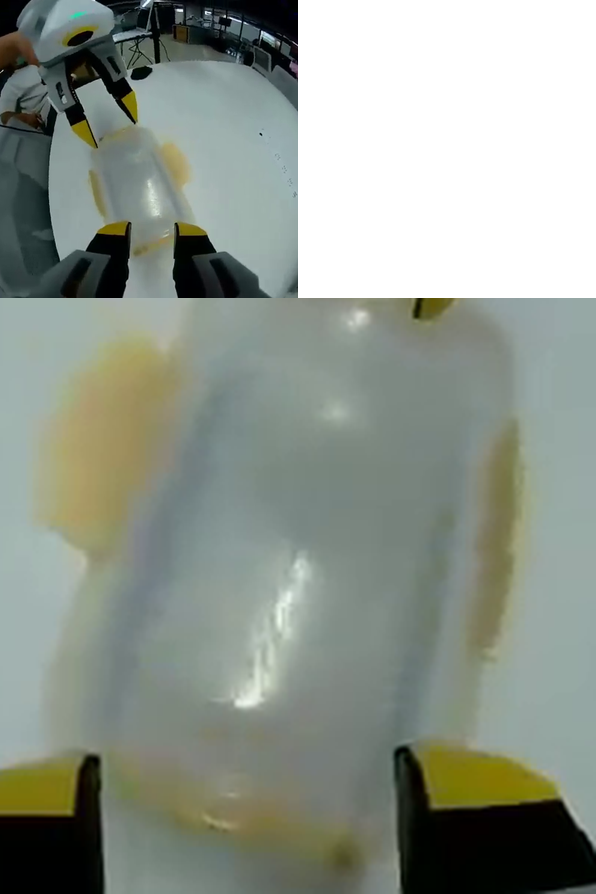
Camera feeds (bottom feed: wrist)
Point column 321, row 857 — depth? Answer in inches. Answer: 8.4
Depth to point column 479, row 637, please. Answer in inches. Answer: 9.4
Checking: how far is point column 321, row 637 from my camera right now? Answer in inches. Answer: 9.1
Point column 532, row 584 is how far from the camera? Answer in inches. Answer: 9.6
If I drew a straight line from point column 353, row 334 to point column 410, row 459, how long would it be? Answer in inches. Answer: 2.6
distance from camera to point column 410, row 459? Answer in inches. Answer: 9.9
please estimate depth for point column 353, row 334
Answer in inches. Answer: 10.4
